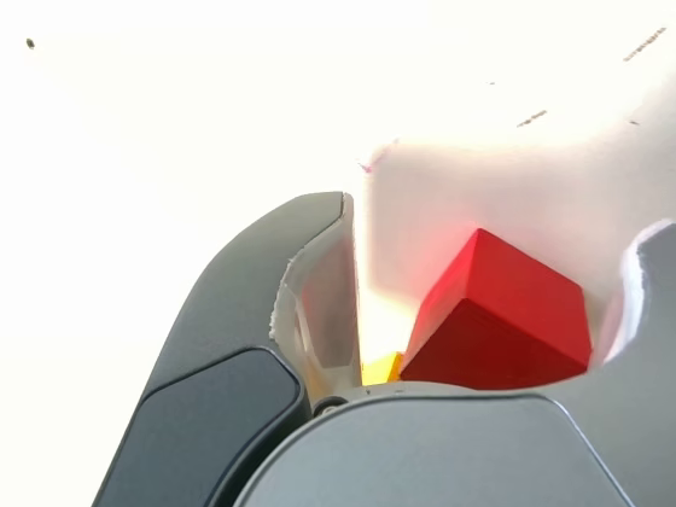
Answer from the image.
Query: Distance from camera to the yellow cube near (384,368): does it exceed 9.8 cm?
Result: yes
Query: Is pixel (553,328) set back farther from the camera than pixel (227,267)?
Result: yes
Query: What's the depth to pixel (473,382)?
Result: 13.0 cm
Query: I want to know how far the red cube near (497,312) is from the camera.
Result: 11.9 cm
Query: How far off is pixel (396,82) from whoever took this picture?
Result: 13.9 cm
